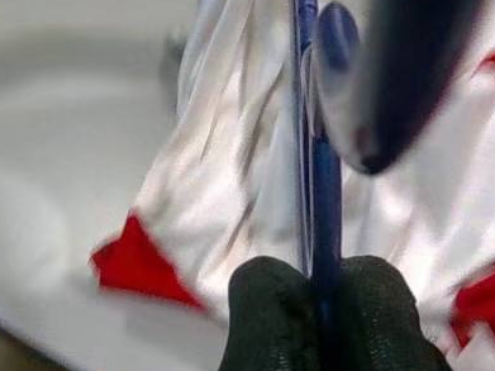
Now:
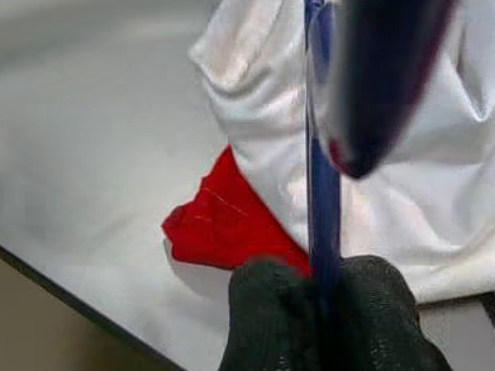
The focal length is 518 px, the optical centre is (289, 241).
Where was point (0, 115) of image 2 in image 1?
out of view
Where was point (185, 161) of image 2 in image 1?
[114, 198]
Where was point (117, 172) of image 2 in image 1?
[47, 209]
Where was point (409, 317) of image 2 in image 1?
on the gripper
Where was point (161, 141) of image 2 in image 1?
[91, 179]
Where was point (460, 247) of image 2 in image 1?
hidden
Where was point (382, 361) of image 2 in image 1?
on the gripper
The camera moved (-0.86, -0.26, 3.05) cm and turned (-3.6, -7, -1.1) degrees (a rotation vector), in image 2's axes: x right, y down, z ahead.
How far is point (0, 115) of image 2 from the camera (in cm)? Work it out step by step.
Match in image 1: out of view, so can't triangulate
Depth by eye ≈ 30.3 cm
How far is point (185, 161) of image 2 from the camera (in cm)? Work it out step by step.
Match in image 1: (114, 198)
Lens distortion: small
With the camera's turn undone = (114, 198) rotated by (3.6, 7, 1.1) degrees = (182, 164)
Shift in x = 182 - 185 = -3 px, too small to triangulate
Depth by eye ≈ 29.5 cm
